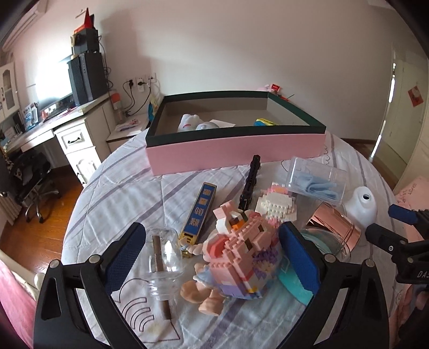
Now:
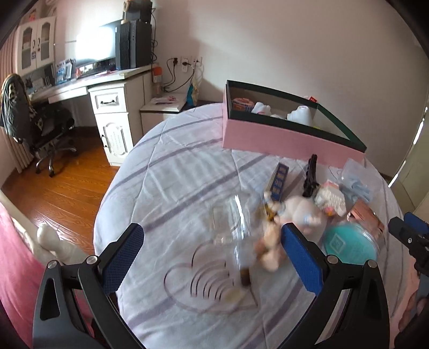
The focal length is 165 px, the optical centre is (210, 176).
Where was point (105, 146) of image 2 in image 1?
[83, 183]
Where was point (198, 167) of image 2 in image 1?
[125, 205]
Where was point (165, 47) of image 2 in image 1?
[118, 72]
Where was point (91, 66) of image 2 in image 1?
[54, 106]
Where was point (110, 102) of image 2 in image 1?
[76, 139]
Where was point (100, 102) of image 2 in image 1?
[67, 142]
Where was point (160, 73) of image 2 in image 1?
[119, 98]
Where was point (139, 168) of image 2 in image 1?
[81, 215]
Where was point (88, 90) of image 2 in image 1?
[53, 132]
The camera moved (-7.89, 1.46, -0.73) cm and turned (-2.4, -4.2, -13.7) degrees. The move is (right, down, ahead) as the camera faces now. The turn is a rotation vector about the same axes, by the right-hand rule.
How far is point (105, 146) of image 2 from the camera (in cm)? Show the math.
Match in image 1: (83, 183)
Lens distortion: too large to triangulate
Estimated depth ≈ 107.2 cm
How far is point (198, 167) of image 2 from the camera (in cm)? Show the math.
Match in image 1: (125, 205)
Lens distortion: too large to triangulate
Estimated depth ≈ 19.4 cm
